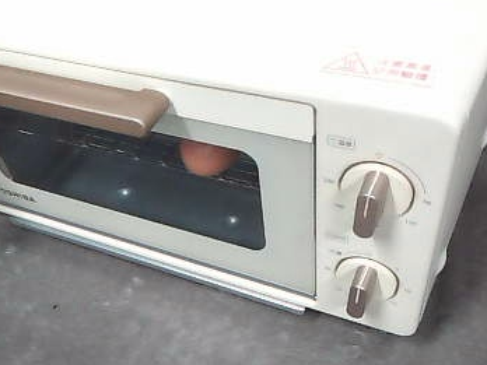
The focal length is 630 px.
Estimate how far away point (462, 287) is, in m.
0.45
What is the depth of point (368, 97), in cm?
28.2
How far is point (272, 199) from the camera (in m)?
0.37
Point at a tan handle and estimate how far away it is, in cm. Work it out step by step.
Location: (121, 111)
Endpoints: (55, 118), (63, 77)
Size in pixels = √((63 - 55)² + (118 - 77)²) = 42 px
Physical size ≈ 2.4 cm
Distance from the camera = focal length · physical size / size in pixels = 630 · 2.4 / 42 = 36.0 cm
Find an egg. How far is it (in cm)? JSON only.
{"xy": [205, 160], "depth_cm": 40.3}
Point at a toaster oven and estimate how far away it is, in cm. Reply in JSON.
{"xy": [253, 122], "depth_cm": 32.1}
